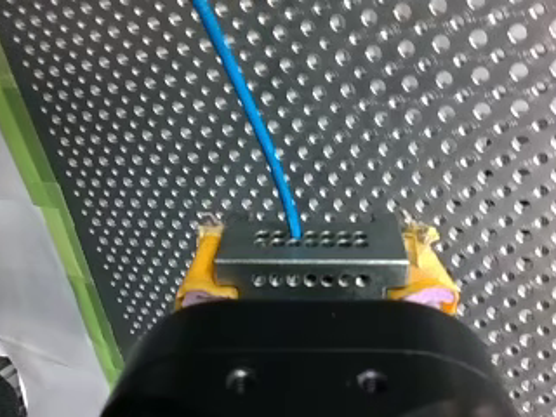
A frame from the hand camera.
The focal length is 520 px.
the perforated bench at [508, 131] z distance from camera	29.2 centimeters
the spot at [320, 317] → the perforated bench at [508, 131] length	24.9 centimeters
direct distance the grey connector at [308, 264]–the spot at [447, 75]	22.3 centimeters
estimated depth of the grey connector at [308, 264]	11.2 centimeters
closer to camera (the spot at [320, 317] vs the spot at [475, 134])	the spot at [320, 317]
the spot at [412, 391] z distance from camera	7.0 centimeters
